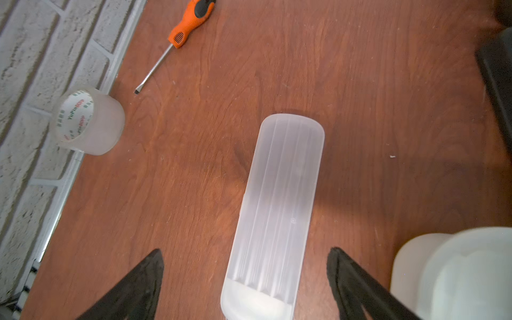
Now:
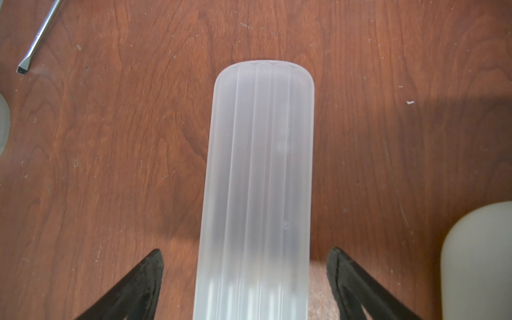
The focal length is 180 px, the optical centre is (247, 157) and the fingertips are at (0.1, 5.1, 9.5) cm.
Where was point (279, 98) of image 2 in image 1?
[301, 140]
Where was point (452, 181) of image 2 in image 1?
[414, 215]
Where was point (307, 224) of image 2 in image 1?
[306, 224]
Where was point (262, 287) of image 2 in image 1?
[272, 258]
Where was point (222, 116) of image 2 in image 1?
[262, 147]
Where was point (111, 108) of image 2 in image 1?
[189, 125]
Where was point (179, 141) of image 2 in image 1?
[230, 155]
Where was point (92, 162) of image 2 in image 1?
[173, 158]
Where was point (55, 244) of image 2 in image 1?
[142, 207]
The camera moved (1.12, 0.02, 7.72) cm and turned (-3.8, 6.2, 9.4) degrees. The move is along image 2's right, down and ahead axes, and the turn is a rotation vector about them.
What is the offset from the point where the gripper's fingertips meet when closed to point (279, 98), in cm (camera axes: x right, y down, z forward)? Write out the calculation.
Match in image 1: (301, 140)
Lens distortion: small, but non-square pixels can throw off triangulation
Depth by eye ≈ 14.9 cm
Right of the camera ≈ 2.7 cm
Down from the camera ≈ -4.5 cm
Offset = (right, down, depth) - fingertips = (2.7, -4.5, 14.9) - (0.1, 5.1, 9.5) = (2.6, -9.6, 5.4) cm
Between the fingers? no
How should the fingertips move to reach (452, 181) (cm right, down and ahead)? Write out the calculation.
Match in image 1: (414, 215)
Lens distortion: small
With the camera's turn undone = (414, 215) rotated by (3.8, -6.2, -9.4) degrees = (384, 174)
Disparity in x = 384 - 452 = -68 px
Pixels from centre = 384 - 247 = 137 px
Depth = (focal length * move right - pixels from centre * move ahead) / disparity = (180 * 1.12 - 137 * 7.72) / (-68) = (201.6 - 1057.64) / (-68) = -856.04 / (-68) = 12.6 cm
Right of the camera = (x - centre x) * depth / focal length = (452 - 247) * 12.6 / 180 = 14.3 cm
Down from the camera = (y - centre y) * depth / focal length = (181 - 157) * 12.6 / 180 = 1.7 cm
Offset = (right, down, depth) - fingertips = (14.3, 1.7, 12.6) - (0.1, 5.1, 9.5) = (14.2, -3.4, 3.1) cm
Between the fingers? no
